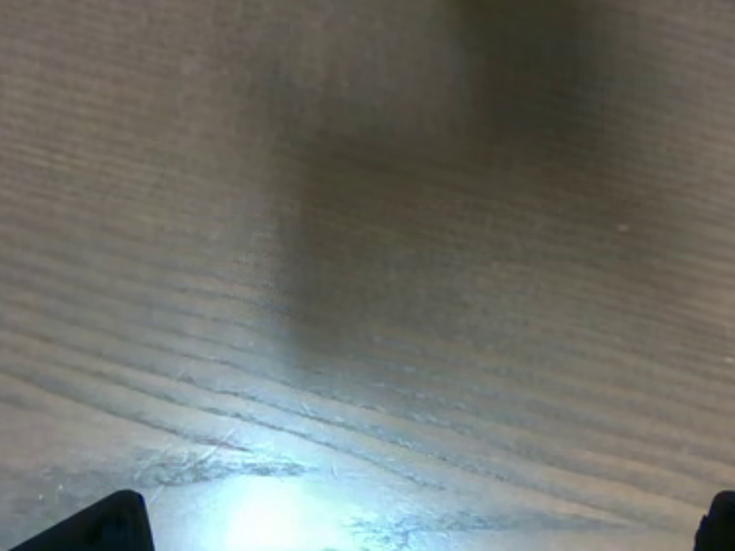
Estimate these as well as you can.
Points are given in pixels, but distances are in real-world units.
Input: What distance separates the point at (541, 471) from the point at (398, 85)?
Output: ~13.7 centimetres
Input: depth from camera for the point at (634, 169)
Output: ~20.9 centimetres
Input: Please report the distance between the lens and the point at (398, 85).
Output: ~21.1 centimetres
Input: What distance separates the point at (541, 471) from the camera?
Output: ~20.7 centimetres
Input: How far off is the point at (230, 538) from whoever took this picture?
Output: ~20.8 centimetres
